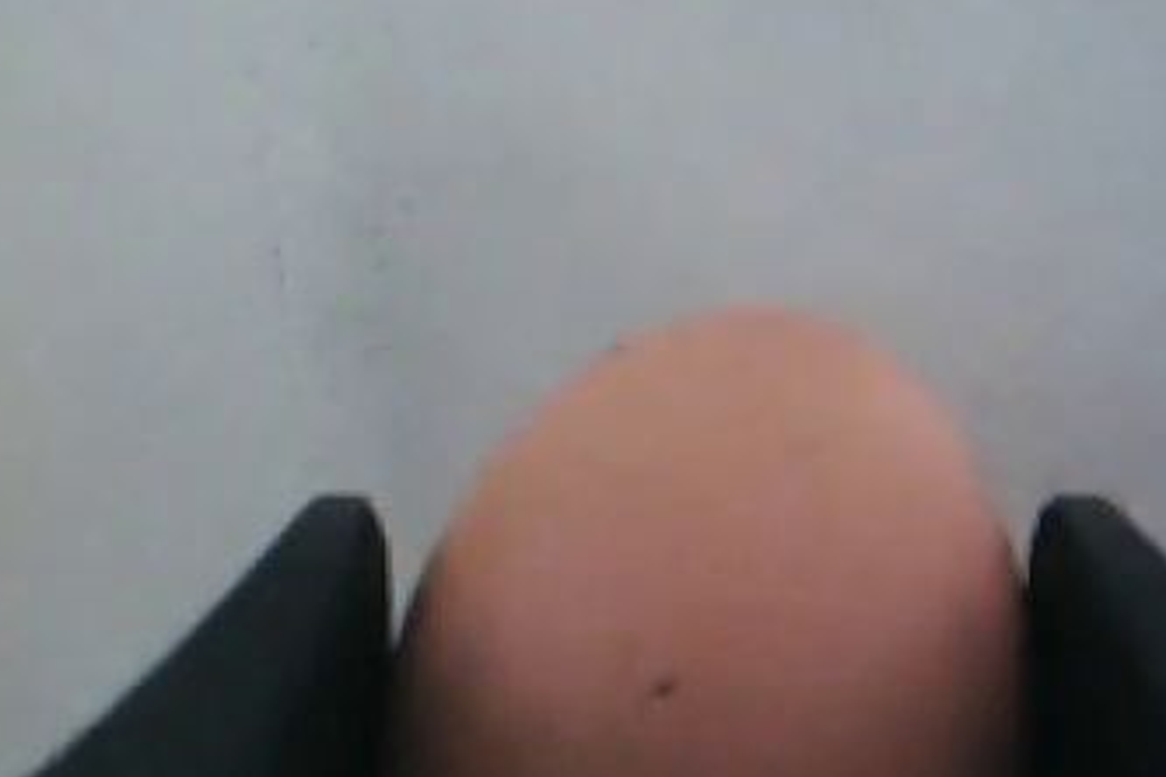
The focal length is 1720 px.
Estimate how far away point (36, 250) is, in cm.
18.0
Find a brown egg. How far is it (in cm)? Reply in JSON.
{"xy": [709, 684], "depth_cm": 9.9}
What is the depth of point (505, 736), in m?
0.101
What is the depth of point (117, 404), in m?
0.177
